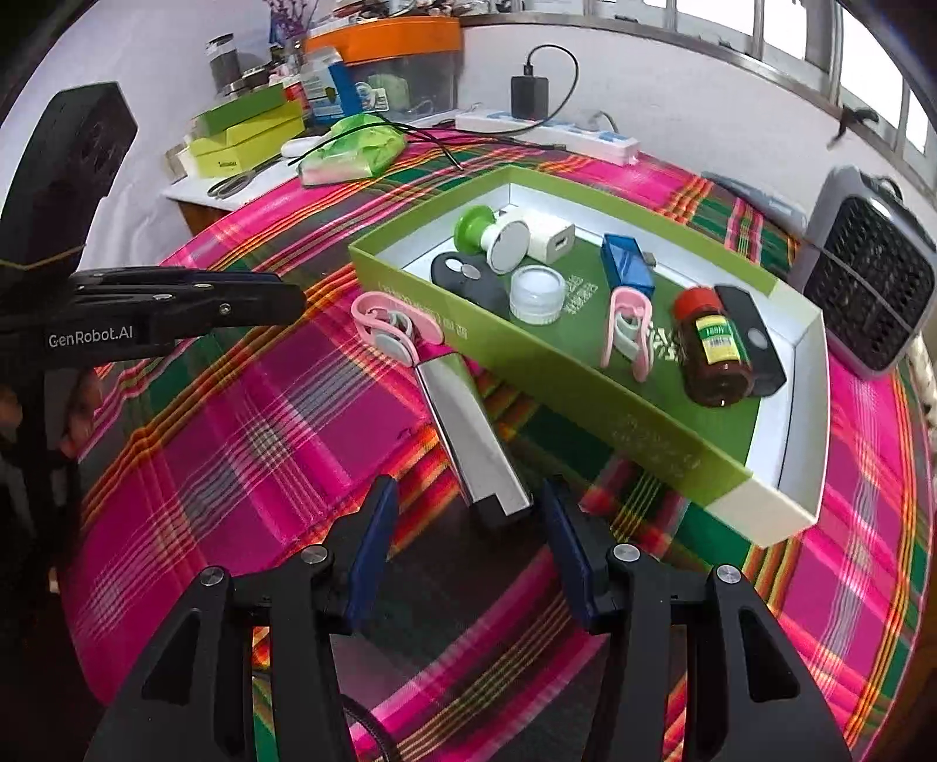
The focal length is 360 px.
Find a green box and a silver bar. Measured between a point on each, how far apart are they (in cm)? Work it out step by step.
Green box: at (592, 405), depth ≈ 12.5 cm
Silver bar: at (469, 434), depth ≈ 12.7 cm
Gap across the image ≈ 4.6 cm
Depth gap = 12.7 - 12.5 = 0.2 cm
Distance = √(gap across the image² + depth gap²) = √(4.6² + 0.2²) = 4.6 cm
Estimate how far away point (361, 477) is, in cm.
13.4
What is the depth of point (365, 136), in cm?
30.1
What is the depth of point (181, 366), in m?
0.178
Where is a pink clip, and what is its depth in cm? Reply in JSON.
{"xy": [393, 329], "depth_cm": 15.3}
